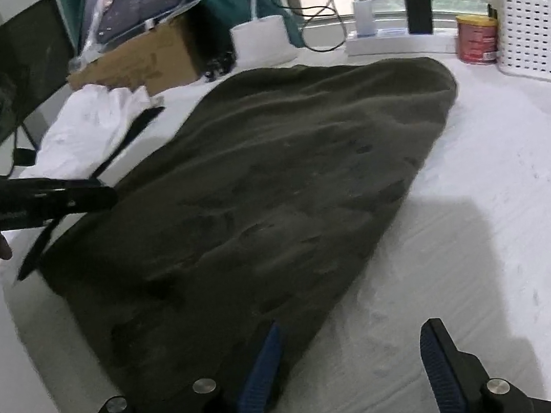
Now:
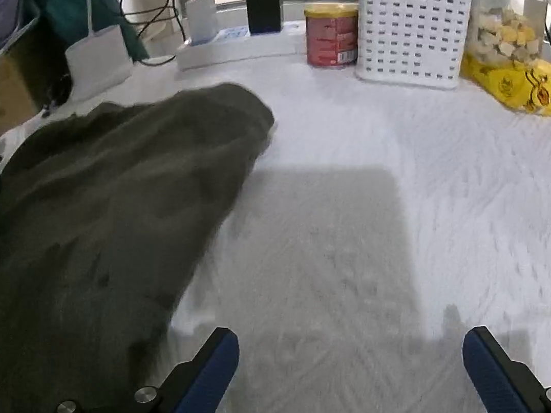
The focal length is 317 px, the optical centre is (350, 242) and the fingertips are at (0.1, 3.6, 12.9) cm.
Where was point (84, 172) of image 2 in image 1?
[307, 101]
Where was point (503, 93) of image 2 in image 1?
out of view
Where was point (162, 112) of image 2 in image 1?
[374, 70]
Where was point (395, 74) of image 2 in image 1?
[529, 70]
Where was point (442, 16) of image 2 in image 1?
out of view
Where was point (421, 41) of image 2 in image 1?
[545, 45]
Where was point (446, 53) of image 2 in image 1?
out of view
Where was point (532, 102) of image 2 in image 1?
out of view
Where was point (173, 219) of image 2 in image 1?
[412, 125]
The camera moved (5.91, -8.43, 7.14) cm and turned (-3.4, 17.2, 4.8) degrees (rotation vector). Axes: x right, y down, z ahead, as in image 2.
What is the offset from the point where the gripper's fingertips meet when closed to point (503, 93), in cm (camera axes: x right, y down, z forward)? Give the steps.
Same point in image 1: out of view, so can't triangulate
Estimated depth ≈ 23.6 cm
Right of the camera ≈ 13.6 cm
Down from the camera ≈ -13.3 cm
From the fingertips = (right, down, depth) - fingertips = (13.6, -13.3, 23.6) - (0.1, 3.6, 12.9) = (13.5, -16.9, 10.7) cm
Is that point where the fingertips would close? no
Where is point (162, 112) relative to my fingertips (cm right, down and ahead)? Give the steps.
Same point in image 1: (374, 70)
Lens distortion: too large to triangulate
Estimated depth ≈ 17.3 cm
Right of the camera ≈ -12.7 cm
Down from the camera ≈ -8.8 cm
From the fingertips = (right, down, depth) - fingertips = (-12.7, -8.8, 17.3) - (0.1, 3.6, 12.9) = (-12.8, -12.4, 4.4) cm
Is that point where the fingertips would close? no
